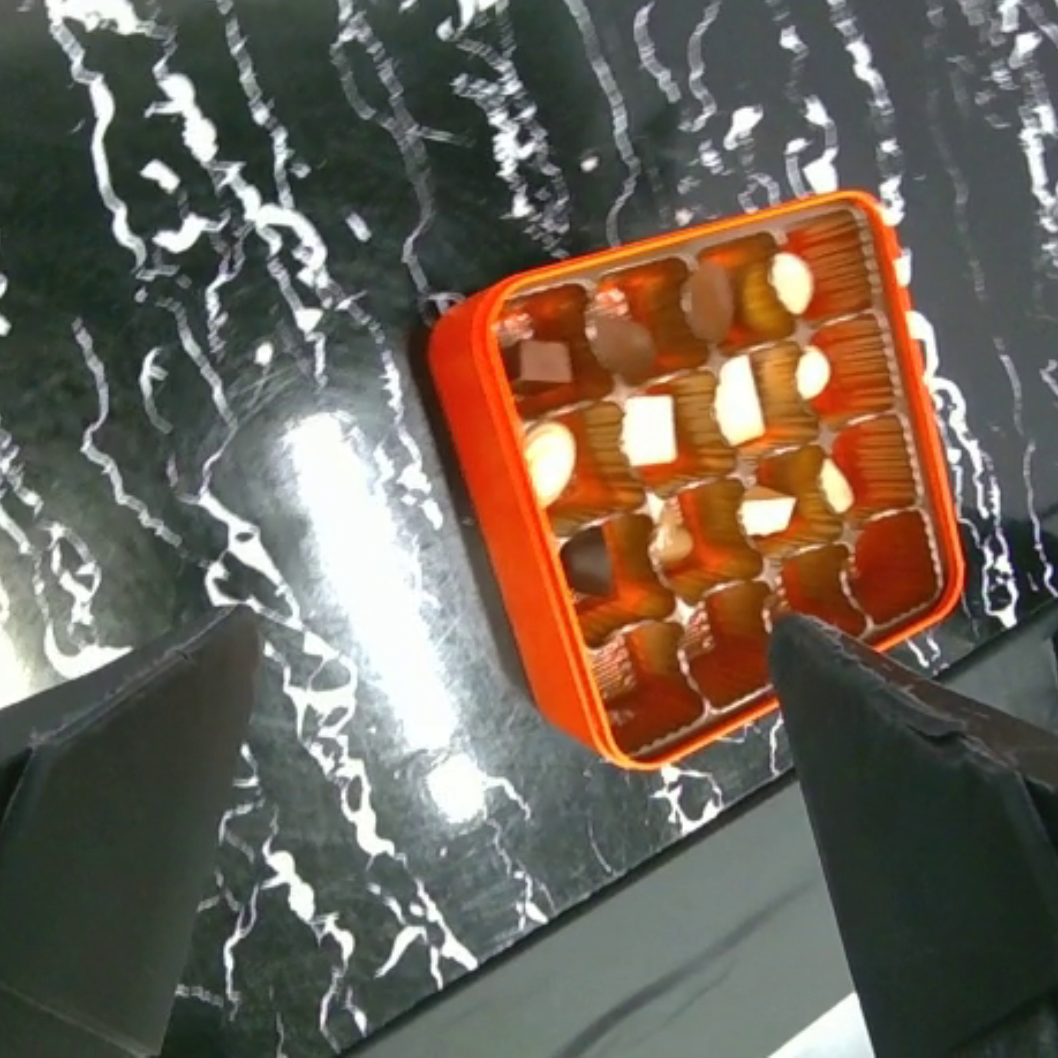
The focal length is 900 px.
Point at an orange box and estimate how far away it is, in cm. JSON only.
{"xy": [648, 660], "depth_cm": 37.5}
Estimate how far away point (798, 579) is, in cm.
39.9
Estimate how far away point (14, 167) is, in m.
0.288
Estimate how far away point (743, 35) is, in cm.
39.6
